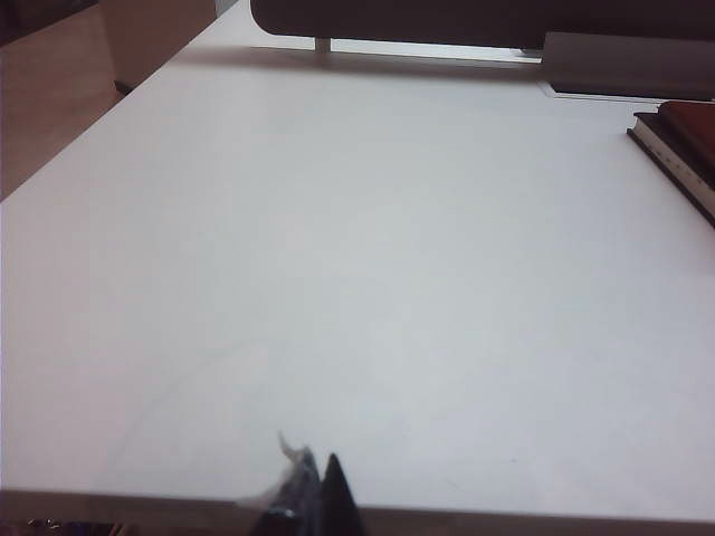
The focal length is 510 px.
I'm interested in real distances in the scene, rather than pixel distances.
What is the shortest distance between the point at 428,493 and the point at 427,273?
0.517 feet

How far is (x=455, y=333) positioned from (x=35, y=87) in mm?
3448

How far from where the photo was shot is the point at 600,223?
40.5 cm

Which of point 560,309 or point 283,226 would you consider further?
point 283,226

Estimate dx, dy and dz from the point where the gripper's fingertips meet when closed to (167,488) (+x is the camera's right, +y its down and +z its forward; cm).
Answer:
(-7.6, 5.5, 12.2)

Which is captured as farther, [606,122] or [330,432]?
[606,122]

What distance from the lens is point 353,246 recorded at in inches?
14.40

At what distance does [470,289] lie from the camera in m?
0.332

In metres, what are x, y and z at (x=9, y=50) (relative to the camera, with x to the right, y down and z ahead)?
(-2.455, -1.503, 3.465)

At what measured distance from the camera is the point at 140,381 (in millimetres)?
261

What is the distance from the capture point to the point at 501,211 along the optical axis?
41.5 centimetres

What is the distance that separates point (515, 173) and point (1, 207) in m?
0.428

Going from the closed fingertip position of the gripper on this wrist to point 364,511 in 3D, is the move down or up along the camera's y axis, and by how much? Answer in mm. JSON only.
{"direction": "down", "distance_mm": 64}

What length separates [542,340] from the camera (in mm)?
296

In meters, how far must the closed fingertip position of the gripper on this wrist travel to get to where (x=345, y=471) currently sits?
0.141

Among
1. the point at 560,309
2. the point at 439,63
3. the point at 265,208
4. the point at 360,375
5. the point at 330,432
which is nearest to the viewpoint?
the point at 330,432

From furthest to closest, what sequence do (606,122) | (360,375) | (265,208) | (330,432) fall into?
(606,122)
(265,208)
(360,375)
(330,432)

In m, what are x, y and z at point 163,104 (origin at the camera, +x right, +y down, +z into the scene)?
(-0.228, -0.185, 0.572)

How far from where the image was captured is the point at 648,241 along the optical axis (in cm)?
38.8

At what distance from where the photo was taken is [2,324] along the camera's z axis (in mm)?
289

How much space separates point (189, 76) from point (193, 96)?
0.077m

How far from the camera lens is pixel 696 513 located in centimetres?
21.6

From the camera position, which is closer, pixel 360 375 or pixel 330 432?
pixel 330 432

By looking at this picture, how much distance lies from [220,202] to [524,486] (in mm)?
302

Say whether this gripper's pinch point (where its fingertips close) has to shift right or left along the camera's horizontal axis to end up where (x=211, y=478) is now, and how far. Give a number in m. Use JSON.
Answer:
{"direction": "left", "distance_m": 0.058}

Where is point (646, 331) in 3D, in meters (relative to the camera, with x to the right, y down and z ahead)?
(0.168, 0.037, 0.306)

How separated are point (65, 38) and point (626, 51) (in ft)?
13.715
